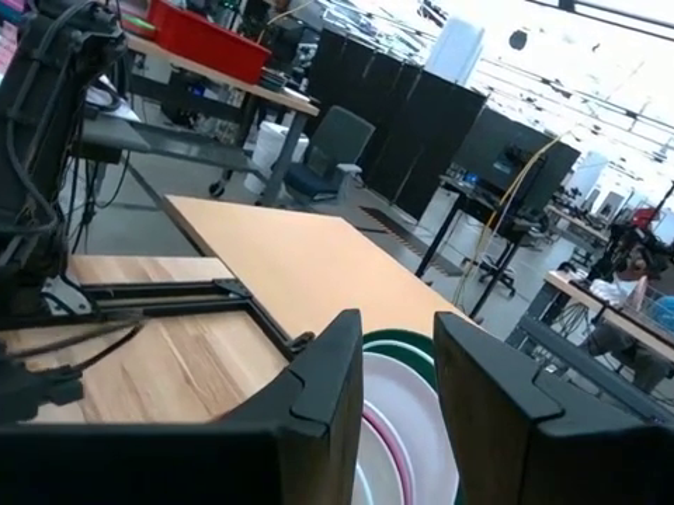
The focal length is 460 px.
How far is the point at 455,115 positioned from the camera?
5.091m

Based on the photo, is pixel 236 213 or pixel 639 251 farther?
pixel 639 251

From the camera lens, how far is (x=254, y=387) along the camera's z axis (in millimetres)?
709

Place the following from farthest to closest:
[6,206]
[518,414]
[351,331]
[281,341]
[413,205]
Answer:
[413,205], [281,341], [6,206], [351,331], [518,414]

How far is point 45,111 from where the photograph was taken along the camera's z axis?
428mm

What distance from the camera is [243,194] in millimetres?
3584

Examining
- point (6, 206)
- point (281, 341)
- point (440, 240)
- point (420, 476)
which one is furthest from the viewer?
point (440, 240)

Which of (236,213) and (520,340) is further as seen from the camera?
(520,340)

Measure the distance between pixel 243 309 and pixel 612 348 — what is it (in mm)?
2585

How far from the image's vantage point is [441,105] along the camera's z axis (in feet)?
16.935

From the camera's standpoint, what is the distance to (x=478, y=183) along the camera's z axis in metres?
2.896

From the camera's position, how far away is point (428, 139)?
527.2 cm

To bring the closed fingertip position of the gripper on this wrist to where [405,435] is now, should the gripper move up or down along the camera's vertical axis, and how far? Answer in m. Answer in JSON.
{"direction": "down", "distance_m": 0.186}

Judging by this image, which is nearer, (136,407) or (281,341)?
(136,407)

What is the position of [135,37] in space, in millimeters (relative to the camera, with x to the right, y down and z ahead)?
(-972, -1042, 2228)

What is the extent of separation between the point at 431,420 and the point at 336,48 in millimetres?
5863

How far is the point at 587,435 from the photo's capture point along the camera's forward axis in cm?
4.9

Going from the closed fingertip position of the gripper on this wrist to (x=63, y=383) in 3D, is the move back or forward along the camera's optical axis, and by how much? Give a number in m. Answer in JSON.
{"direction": "forward", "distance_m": 0.316}

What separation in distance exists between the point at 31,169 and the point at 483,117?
2.980m

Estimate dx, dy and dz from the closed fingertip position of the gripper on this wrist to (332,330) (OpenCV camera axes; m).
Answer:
(-0.017, -0.004, -0.018)

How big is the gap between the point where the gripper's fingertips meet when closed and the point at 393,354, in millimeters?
450

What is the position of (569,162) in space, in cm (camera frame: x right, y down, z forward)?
(138.3, -53.9, 262.4)

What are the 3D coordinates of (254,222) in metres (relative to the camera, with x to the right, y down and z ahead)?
(-0.239, -0.088, 1.343)

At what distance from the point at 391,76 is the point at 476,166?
9.784ft

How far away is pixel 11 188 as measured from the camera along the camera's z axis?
0.397 meters

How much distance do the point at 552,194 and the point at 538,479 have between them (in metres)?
2.935
